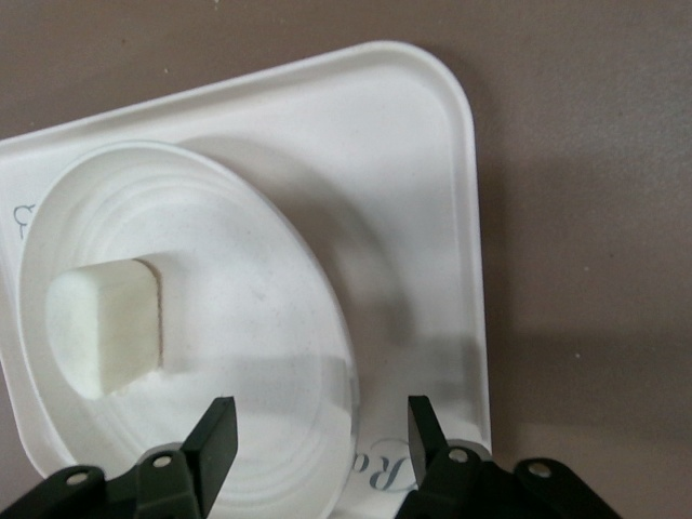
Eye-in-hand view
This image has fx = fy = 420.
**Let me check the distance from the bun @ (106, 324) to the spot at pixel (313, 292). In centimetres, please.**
Around 9.9 centimetres, point to point.

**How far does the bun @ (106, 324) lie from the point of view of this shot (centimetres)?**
It's roughly 19.3 centimetres from the lens.

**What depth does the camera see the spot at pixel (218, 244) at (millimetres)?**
It's about 201 millimetres away.

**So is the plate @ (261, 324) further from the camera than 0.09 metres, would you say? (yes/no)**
yes

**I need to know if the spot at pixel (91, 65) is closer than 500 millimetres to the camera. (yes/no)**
yes

